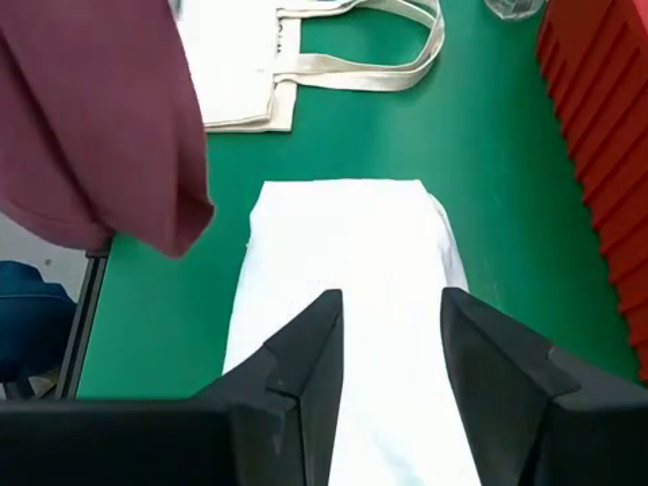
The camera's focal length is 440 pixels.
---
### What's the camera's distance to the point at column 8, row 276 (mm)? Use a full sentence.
Looking through the camera, the point at column 8, row 276 is about 641 mm away.

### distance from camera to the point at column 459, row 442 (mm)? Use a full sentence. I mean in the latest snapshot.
The point at column 459, row 442 is at a depth of 330 mm.

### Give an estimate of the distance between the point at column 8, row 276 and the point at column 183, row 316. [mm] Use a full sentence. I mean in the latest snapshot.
A straight line from the point at column 8, row 276 to the point at column 183, row 316 would be 358 mm long.

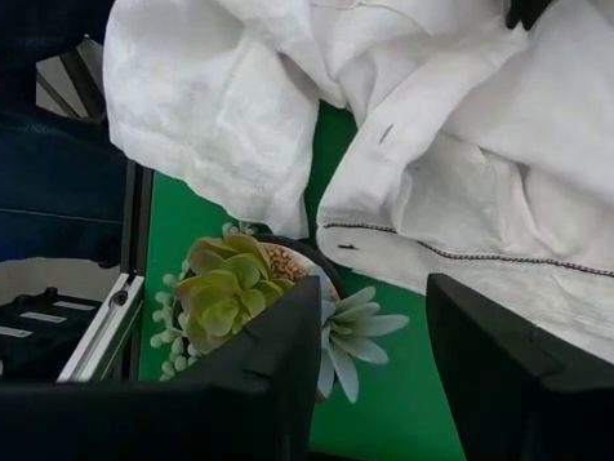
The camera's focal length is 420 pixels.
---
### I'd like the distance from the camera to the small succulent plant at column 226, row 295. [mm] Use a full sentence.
The small succulent plant at column 226, row 295 lies at roughly 210 mm from the camera.

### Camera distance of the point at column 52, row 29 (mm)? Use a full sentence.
Measured from the camera, the point at column 52, row 29 is 487 mm away.

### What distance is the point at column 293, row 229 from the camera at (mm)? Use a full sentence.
The distance between the lens and the point at column 293, row 229 is 260 mm.

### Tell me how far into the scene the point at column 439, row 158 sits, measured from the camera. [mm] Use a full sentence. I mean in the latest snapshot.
The distance from the camera to the point at column 439, row 158 comes out to 239 mm.

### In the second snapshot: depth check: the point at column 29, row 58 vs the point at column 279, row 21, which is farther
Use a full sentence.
Between the point at column 29, row 58 and the point at column 279, row 21, the one lying at greater depth is the point at column 29, row 58.

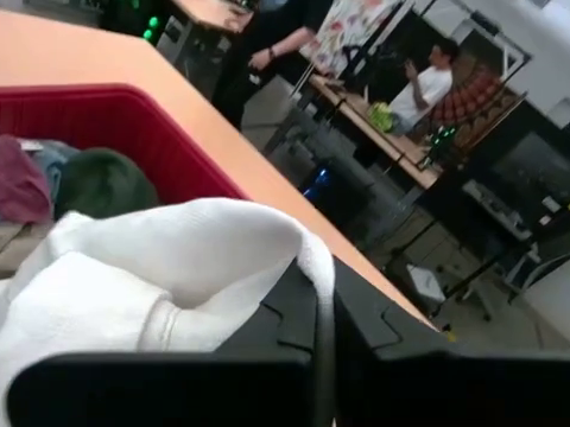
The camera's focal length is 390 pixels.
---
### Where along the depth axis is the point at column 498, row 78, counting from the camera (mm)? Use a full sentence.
The z-distance from the camera to the point at column 498, row 78 is 3112 mm.

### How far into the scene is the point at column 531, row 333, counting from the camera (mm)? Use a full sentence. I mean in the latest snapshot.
The scene depth at the point at column 531, row 333 is 4233 mm.

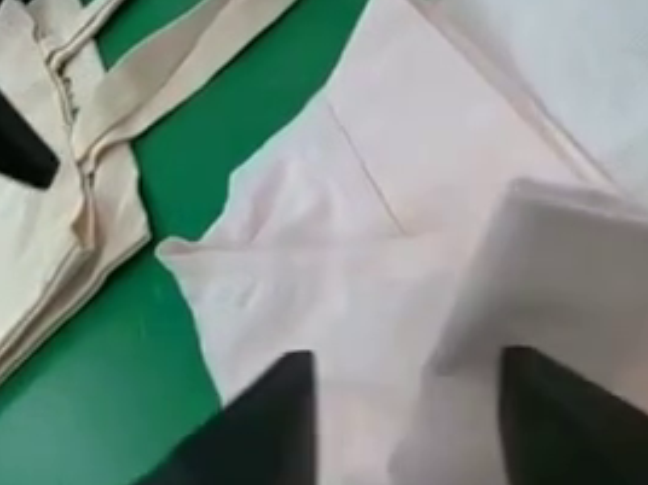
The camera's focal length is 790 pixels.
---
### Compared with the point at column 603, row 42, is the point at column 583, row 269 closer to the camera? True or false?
True

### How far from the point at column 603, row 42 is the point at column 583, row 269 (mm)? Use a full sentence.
The point at column 603, row 42 lies at a distance from the point at column 583, row 269 of about 89 mm.

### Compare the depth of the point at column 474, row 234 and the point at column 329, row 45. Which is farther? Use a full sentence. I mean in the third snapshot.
Out of the point at column 474, row 234 and the point at column 329, row 45, the one further from the camera is the point at column 329, row 45.

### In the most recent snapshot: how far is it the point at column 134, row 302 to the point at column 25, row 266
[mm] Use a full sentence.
As the crow flies, the point at column 134, row 302 to the point at column 25, row 266 is 83 mm.

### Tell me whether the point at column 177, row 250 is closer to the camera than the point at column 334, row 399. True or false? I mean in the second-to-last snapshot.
False

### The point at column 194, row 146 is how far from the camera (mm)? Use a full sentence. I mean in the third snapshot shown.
Measured from the camera, the point at column 194, row 146 is 686 mm away.

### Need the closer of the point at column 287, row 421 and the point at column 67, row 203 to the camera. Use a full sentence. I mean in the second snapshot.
Looking at the point at column 287, row 421 and the point at column 67, row 203, what sits nearer the lens is the point at column 287, row 421.

